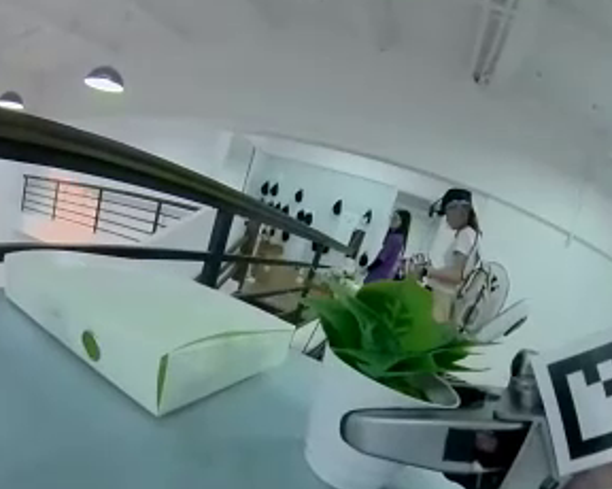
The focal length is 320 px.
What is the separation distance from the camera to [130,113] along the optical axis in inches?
203.73

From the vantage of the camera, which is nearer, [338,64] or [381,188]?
[338,64]

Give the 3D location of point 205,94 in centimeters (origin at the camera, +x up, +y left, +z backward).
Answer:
(229.9, 141.4, -479.1)

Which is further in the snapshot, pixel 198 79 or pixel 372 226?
pixel 372 226

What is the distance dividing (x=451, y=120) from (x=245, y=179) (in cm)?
361.6

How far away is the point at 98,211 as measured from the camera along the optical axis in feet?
17.99

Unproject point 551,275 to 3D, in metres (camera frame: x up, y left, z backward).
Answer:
(-0.162, -2.828, -3.379)

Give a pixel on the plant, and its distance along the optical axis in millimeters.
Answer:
[389, 332], 223 millimeters

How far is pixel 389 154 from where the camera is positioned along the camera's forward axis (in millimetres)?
4018

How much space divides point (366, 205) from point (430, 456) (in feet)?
19.50

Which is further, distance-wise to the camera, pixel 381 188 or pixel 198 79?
pixel 381 188

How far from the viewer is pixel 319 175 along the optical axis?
244.52 inches

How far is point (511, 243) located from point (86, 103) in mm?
7089

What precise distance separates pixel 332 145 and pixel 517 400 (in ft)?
14.06

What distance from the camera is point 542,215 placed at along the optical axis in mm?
3418

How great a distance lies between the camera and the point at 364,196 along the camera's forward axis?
19.607ft

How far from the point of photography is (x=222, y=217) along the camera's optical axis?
1126mm

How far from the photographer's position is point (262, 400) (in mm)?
303
